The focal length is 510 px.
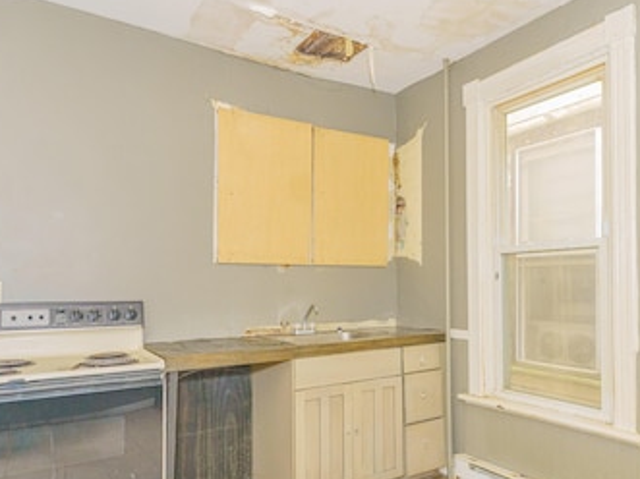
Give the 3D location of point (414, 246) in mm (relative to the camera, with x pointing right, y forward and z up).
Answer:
(666, 3414, -53)

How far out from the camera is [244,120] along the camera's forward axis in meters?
3.16

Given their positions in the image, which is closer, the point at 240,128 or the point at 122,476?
the point at 122,476

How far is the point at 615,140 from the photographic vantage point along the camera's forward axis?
2092 millimetres

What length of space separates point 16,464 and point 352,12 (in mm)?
2409

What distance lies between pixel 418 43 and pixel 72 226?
205cm

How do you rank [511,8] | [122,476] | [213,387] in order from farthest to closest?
[213,387] → [511,8] → [122,476]

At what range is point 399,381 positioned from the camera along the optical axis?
2846 mm

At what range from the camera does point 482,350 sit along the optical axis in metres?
2.79

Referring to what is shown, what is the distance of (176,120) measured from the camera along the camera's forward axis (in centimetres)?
299

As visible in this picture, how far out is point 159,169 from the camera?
9.62 ft

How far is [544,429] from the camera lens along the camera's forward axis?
92.9 inches

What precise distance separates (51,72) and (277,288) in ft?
5.08

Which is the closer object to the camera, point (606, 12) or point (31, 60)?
point (606, 12)

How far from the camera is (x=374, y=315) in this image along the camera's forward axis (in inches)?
137

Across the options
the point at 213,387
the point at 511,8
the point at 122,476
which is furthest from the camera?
the point at 213,387

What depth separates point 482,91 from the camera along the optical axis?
2.89 metres

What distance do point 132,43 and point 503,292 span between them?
238cm

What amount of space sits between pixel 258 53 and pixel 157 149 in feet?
2.63

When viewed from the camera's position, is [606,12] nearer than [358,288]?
Yes

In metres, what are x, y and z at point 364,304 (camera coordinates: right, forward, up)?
(0.33, 3.45, -0.45)

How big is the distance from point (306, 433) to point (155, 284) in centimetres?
112

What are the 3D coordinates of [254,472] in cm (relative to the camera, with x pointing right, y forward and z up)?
(-36, 297, -136)
